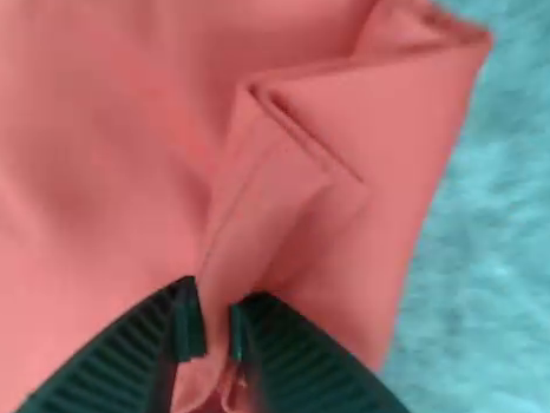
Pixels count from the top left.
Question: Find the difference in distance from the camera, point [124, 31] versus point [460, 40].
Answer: 26 mm

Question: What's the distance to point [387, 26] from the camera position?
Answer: 111 mm

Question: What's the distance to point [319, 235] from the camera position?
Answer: 121 mm

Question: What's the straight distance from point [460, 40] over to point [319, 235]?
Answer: 49 mm

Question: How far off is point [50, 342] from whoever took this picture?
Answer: 150 mm

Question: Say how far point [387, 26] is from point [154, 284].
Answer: 87 mm

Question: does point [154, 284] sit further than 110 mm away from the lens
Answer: yes

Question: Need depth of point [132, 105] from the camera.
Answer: 138 mm

